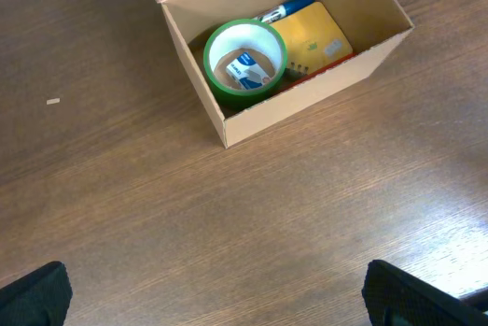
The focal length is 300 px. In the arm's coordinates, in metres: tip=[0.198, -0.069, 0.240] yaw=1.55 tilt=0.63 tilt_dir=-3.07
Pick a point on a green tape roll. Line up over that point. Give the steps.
Green tape roll: at (250, 34)
Where the gripper would land: (234, 237)
Gap right in the picture ≈ 0.019 m
Gap up in the picture ≈ 0.228 m
Picture right, in the arm's axes = (cos(yaw), sin(yaw)) = (cos(1.55), sin(1.55)) = (0.021, 1.000)
Picture up, in the arm's axes = (-sin(yaw), cos(yaw)) = (-1.000, 0.021)
Move = gap right × picture right + gap up × picture up = 0.019 × (0.021, 1.000) + 0.228 × (-1.000, 0.021) = (-0.228, 0.024) m
Target = tip + move = (0.198, -0.069) + (-0.228, 0.024) = (-0.030, -0.045) m
Length of the move = √((-0.228)² + 0.024²) = 0.229 m
Lined up before moving (within 0.02 m)? 0.229 ≥ 0.02, so no
